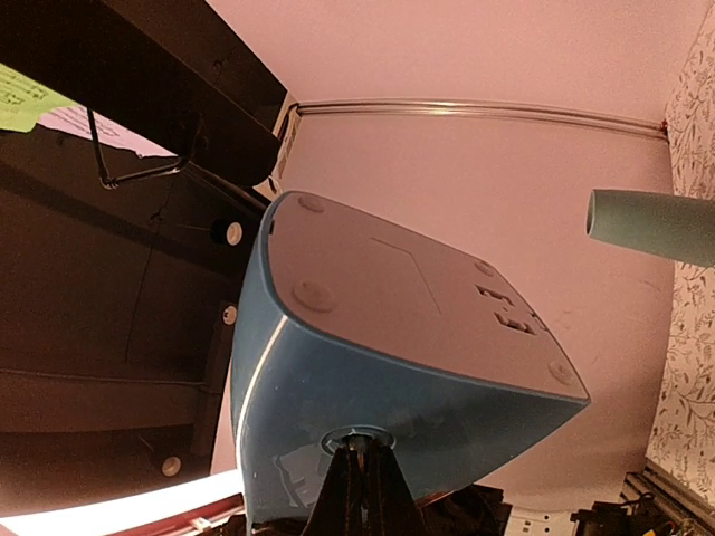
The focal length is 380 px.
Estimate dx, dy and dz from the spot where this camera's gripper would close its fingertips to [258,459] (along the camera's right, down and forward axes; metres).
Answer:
(-0.033, 0.009, 0.014)

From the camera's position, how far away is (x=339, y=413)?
93 mm

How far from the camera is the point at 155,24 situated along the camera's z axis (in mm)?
2245

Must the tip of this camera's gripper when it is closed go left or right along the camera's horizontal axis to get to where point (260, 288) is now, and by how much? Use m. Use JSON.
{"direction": "left", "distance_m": 0.025}

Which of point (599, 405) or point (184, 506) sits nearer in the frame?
point (184, 506)

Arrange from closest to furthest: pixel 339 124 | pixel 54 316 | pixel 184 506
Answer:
1. pixel 184 506
2. pixel 339 124
3. pixel 54 316

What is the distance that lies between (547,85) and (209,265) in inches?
122.03

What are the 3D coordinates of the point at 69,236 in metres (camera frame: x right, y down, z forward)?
(-1.919, -0.195, 2.021)

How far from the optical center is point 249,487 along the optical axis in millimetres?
121

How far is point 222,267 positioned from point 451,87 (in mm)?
2989

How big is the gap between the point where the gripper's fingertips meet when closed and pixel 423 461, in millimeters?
28

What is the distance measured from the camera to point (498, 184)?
2.549 ft

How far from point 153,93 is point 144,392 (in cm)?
306.0

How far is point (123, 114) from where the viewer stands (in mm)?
102

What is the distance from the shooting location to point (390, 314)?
9.8 cm

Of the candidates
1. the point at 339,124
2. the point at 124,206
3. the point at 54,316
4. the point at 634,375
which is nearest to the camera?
the point at 634,375

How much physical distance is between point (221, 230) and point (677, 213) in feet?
7.835

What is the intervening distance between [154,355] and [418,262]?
3177 mm

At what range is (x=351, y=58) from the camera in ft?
2.554

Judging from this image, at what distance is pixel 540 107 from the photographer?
0.761 m

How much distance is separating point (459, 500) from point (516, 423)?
0.230 metres

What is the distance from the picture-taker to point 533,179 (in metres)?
0.753

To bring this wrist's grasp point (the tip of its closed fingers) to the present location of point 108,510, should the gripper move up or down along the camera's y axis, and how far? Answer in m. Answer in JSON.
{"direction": "down", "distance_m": 0.315}

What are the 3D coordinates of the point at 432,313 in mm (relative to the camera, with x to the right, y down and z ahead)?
(22, 14, 110)

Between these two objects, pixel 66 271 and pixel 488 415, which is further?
pixel 66 271

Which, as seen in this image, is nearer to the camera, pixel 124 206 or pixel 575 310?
pixel 575 310

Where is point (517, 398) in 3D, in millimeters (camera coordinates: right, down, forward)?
(43, 36, 93)
